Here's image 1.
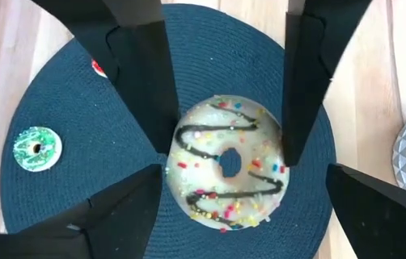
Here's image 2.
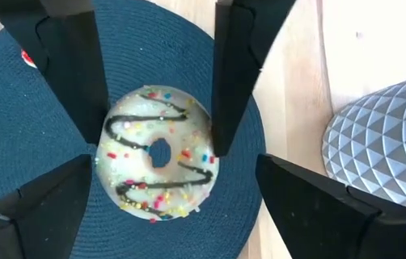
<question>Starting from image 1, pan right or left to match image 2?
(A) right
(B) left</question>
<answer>(A) right</answer>
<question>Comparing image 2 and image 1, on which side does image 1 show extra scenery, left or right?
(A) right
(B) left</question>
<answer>(B) left</answer>
